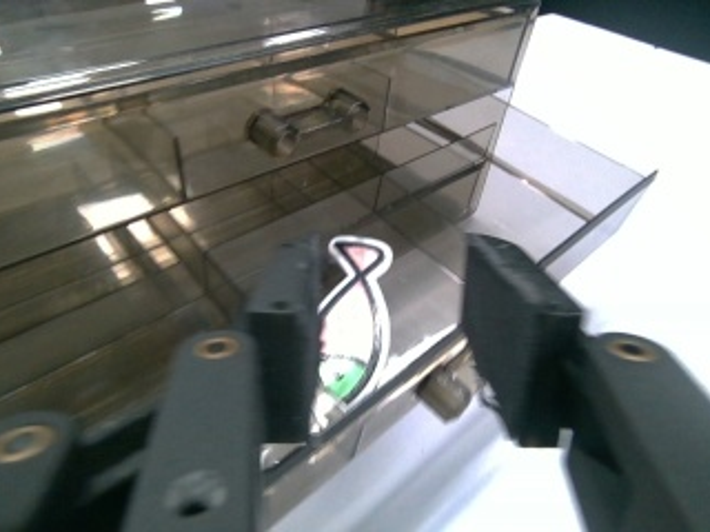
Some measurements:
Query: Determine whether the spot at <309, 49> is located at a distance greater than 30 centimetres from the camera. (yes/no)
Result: no
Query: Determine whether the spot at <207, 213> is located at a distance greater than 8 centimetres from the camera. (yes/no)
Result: yes
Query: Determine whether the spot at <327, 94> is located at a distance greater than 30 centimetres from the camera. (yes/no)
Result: no
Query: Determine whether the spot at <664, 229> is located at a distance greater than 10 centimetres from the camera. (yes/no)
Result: yes
